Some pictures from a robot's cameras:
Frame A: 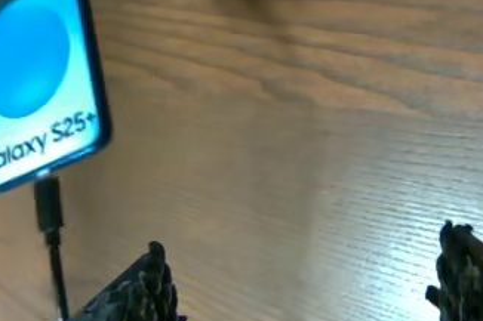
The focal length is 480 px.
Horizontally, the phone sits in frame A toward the left.
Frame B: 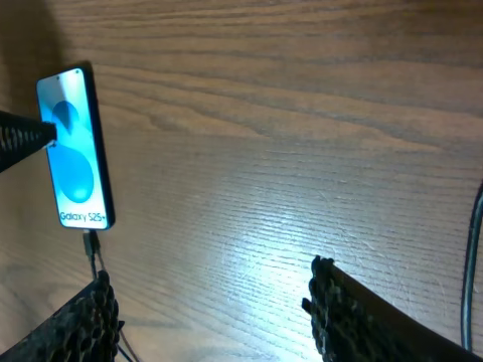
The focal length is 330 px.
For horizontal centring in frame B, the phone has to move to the right.
